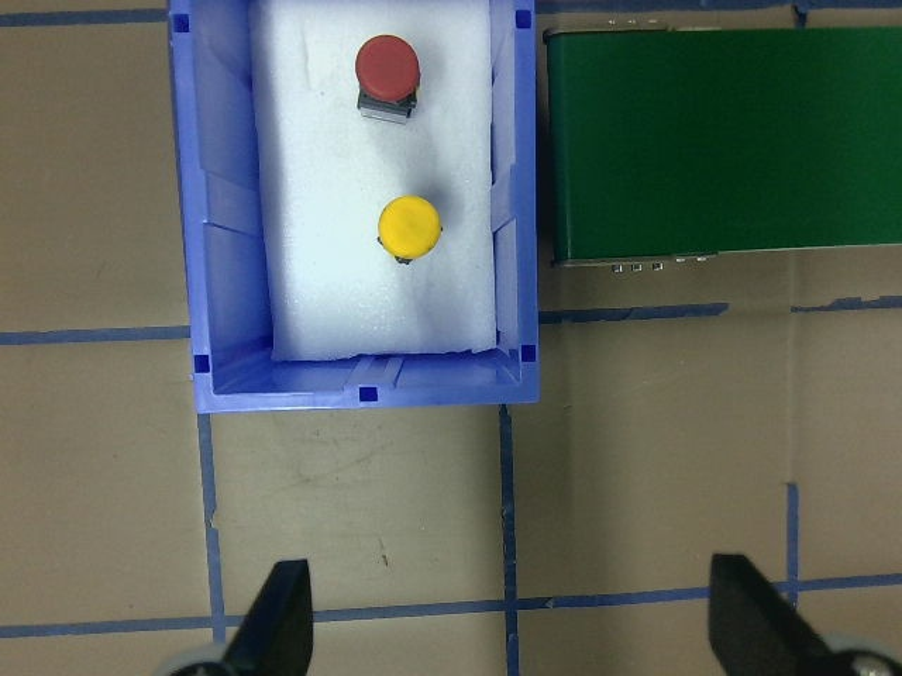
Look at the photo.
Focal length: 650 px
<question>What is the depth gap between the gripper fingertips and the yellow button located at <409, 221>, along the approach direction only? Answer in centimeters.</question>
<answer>26.0 cm</answer>
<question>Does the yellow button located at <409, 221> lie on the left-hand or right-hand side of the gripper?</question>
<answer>left</answer>
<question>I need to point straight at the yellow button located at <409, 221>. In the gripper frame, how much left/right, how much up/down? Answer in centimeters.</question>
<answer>4.1 cm left, 10.5 cm up</answer>
